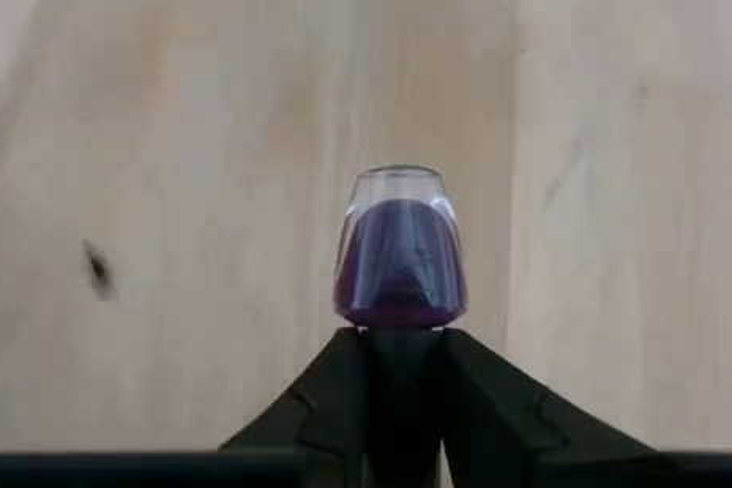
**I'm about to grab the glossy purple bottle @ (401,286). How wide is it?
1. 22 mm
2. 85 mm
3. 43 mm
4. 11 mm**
1.

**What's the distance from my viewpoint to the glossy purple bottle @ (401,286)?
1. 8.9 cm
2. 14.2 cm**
1.

